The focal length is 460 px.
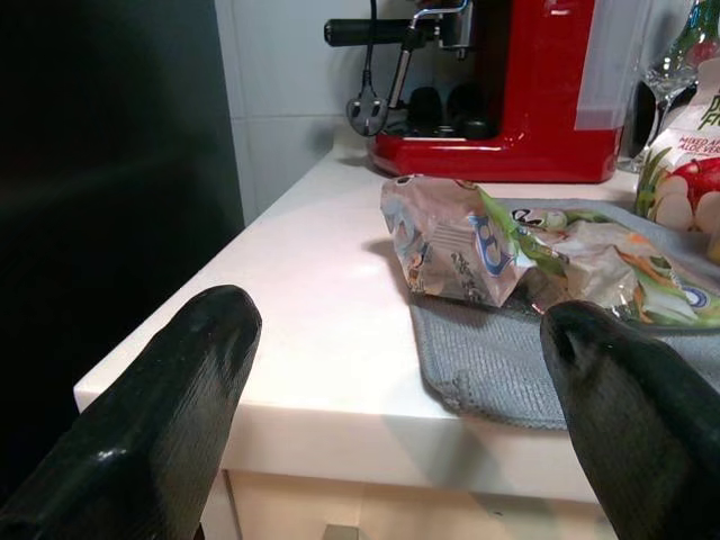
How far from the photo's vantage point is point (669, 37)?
0.52 meters

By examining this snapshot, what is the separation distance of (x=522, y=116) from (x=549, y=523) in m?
0.38

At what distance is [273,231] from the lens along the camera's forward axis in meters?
0.34

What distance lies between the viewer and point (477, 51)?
520mm

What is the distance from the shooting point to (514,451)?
0.491ft

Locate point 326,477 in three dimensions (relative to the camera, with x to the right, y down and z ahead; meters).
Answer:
(-0.013, 0.076, 0.169)

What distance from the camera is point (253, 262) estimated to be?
11.07 inches

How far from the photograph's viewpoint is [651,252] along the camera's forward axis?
20.7 cm

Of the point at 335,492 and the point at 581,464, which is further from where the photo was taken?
the point at 335,492

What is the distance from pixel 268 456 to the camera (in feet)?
0.55

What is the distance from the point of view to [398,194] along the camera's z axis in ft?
0.79

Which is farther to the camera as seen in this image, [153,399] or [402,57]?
[402,57]

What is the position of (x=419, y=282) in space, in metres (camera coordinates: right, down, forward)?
(0.026, 0.005, 0.208)

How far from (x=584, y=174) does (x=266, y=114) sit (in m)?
0.46

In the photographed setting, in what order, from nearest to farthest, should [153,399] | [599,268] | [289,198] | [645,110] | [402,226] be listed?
[153,399], [599,268], [402,226], [289,198], [645,110]

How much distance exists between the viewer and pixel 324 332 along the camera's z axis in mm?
202

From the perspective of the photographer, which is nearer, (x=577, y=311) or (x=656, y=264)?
(x=577, y=311)

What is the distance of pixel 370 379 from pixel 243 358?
0.272 ft

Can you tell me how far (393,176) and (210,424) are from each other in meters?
0.45

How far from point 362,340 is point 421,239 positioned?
0.06 meters

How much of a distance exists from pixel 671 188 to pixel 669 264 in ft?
0.49

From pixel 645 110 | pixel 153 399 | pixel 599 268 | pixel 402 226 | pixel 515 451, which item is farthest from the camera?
pixel 645 110

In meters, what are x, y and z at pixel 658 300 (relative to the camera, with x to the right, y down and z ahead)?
(0.121, 0.012, 0.185)
